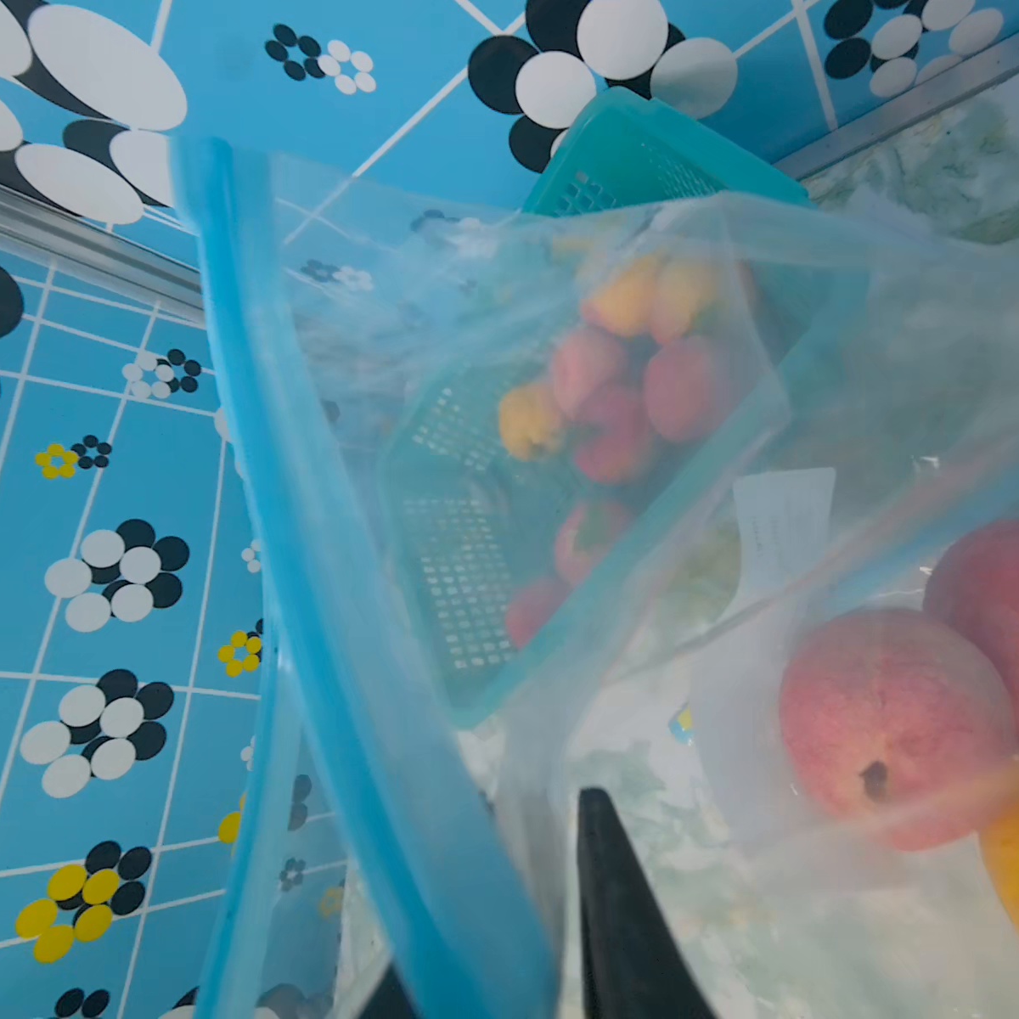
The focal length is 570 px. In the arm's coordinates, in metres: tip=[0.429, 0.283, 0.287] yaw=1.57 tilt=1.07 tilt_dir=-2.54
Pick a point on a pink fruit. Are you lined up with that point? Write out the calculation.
Pink fruit: pixel (895, 706)
Where the gripper would land if lowered vertically: (546, 819)
Gap right in the image ≈ 0.014 m
Gap up in the image ≈ 0.020 m
Image right, in the arm's axes = (cos(yaw), sin(yaw)) = (cos(1.57), sin(1.57)) = (0.001, 1.000)
Image up, in the arm's axes = (-sin(yaw), cos(yaw)) = (-1.000, 0.001)
Move = gap right * image right + gap up * image up = 0.014 * (0.001, 1.000) + 0.020 * (-1.000, 0.001) = (-0.020, 0.014) m
Target = tip + move = (0.429, 0.283) + (-0.020, 0.014) = (0.409, 0.297) m
Distance to move = sqrt((-0.020)^2 + 0.014^2) = 0.024 m
Lined up (within 0.02 m)? 0.024 >= 0.02, so no
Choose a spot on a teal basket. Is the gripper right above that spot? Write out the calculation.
Teal basket: pixel (623, 150)
Where the gripper would land if lowered vertically: (546, 819)
Gap right in the image ≈ -0.090 m (measured in the arm's xy plane; from this camera angle, the point appears right of the landing spot)
Gap up in the image ≈ 0.365 m
Image right, in the arm's axes = (cos(yaw), sin(yaw)) = (cos(1.57), sin(1.57)) = (0.001, 1.000)
Image up, in the arm's axes = (-sin(yaw), cos(yaw)) = (-1.000, 0.001)
Move = gap right * image right + gap up * image up = -0.090 * (0.001, 1.000) + 0.365 * (-1.000, 0.001) = (-0.365, -0.090) m
Target = tip + move = (0.429, 0.283) + (-0.365, -0.090) = (0.064, 0.193) m
Distance to move = sqrt((-0.365)^2 + (-0.090)^2) = 0.376 m
Lined up (within 0.02 m)? 0.376 >= 0.02, so no
